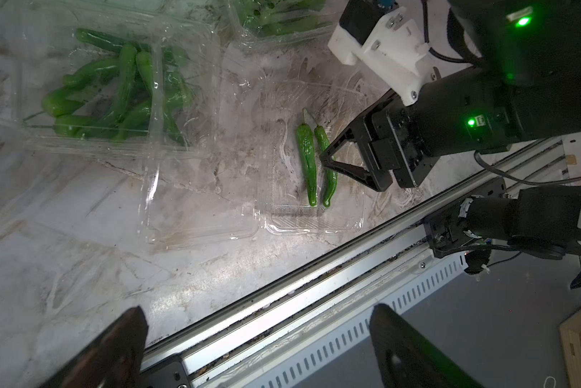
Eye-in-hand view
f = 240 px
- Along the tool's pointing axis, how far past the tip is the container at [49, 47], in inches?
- 9.1 in
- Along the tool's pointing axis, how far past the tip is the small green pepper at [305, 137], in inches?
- 10.0 in
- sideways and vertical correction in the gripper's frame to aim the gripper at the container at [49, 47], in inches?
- left 8.9 in and up 3.5 in
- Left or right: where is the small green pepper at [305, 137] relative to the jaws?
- right
